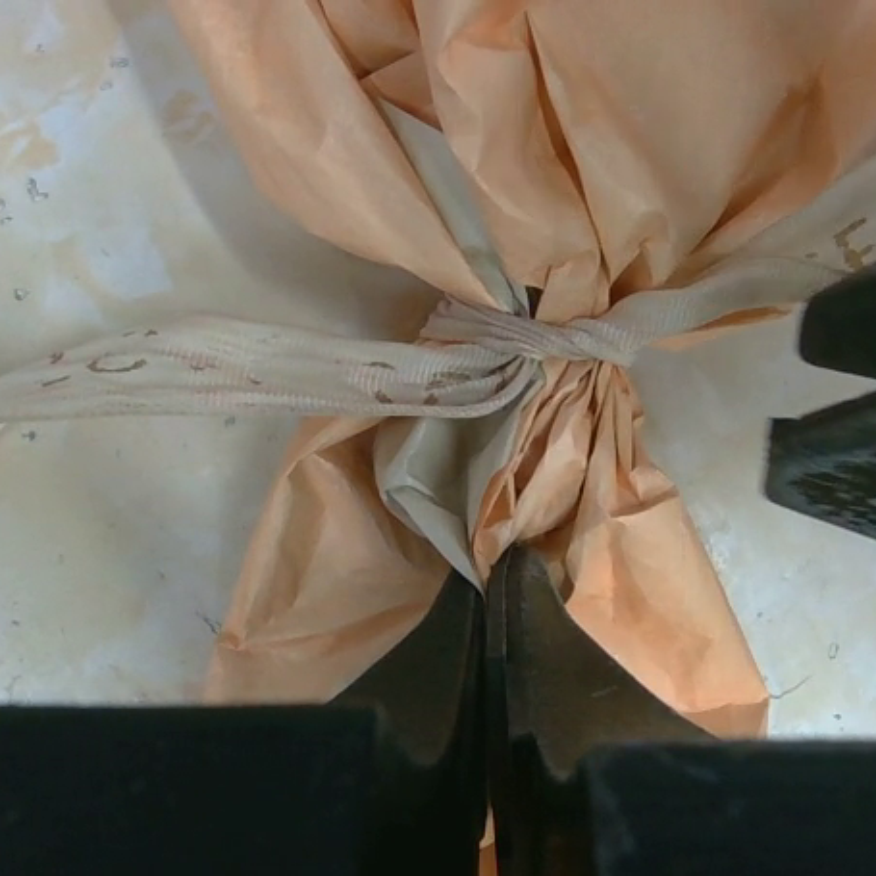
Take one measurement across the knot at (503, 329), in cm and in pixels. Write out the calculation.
Actual size ≈ 3.5 cm
Edge pixels: (429, 319), (639, 348)
Size in the image = √((639 − 429)² + (348 − 319)²) = 212 px
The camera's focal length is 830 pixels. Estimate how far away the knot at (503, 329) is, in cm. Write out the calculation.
Depth = focal length × actual size ÷ size in the image = 830 × 3.5 ÷ 212 = 13.7 cm
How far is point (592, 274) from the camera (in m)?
0.129
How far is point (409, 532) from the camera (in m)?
0.147
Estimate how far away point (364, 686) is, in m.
0.088
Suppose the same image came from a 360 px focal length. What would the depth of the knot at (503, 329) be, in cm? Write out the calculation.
Depth = focal length × actual size ÷ size in the image = 360 × 3.5 ÷ 212 = 5.9 cm
